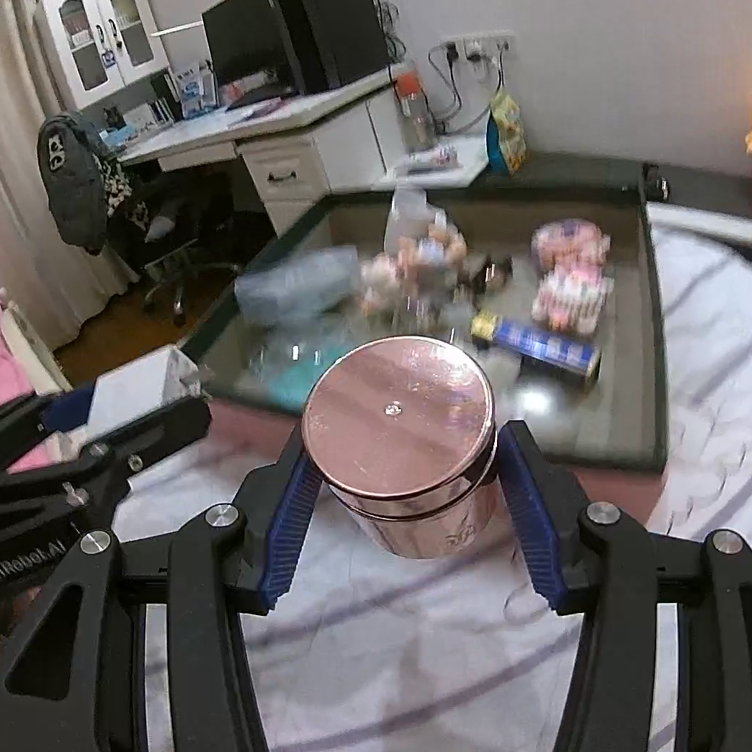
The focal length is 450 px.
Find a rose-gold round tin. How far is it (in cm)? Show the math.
Position in the image: (399, 432)
Endpoints: (306, 449), (495, 445)
Size in the image = √((495 - 306)² + (449 - 445)²) = 189 px
Actual size ≈ 4.3 cm
Distance = focal length × actual size / size in the image = 450 × 4.3 / 189 = 10.2 cm
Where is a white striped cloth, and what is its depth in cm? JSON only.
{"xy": [382, 657], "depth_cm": 15.2}
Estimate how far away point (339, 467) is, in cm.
9.4
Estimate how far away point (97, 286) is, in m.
2.090
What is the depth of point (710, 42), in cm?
78.6
